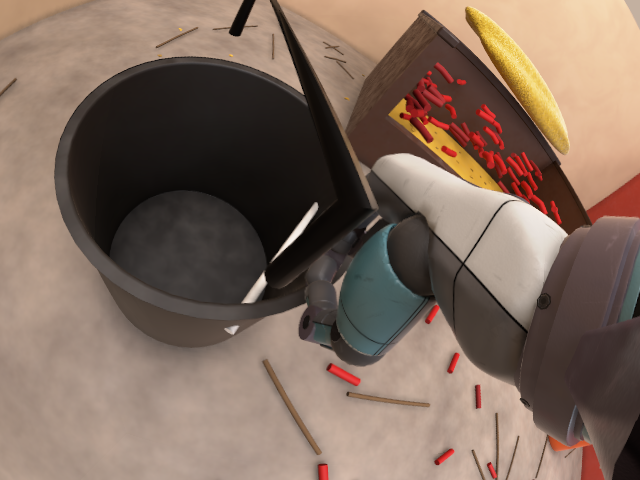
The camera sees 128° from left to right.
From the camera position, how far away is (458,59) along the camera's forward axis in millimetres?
1142

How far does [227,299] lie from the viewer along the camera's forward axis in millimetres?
480

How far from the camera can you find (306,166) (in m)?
0.405

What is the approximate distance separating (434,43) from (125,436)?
1045mm

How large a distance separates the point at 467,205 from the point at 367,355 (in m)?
0.080

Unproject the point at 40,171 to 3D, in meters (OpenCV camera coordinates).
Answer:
(-0.568, -0.139, 0.372)

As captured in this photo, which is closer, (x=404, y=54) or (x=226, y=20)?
(x=404, y=54)

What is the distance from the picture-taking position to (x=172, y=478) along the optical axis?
289 mm

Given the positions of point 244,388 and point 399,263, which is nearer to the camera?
point 399,263

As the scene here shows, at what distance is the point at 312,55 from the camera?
1.242 metres

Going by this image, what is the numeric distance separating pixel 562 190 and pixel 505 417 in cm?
127.4

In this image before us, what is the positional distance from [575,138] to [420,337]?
2.320m

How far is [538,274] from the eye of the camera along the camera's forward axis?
0.056 meters

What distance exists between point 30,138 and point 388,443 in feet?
3.429

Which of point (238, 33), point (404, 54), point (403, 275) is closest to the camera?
point (403, 275)

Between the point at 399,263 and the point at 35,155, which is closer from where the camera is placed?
the point at 399,263

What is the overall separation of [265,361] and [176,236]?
275mm

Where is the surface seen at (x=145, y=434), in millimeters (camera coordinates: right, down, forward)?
(-265, 295, 307)

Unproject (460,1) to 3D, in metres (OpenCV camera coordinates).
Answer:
(0.902, -1.531, 1.227)

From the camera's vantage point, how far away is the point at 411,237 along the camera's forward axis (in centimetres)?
9.3

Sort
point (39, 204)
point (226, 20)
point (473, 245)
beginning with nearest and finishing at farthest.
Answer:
point (473, 245) < point (39, 204) < point (226, 20)

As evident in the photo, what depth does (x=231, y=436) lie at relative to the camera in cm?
37.4

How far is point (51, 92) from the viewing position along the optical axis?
437 millimetres
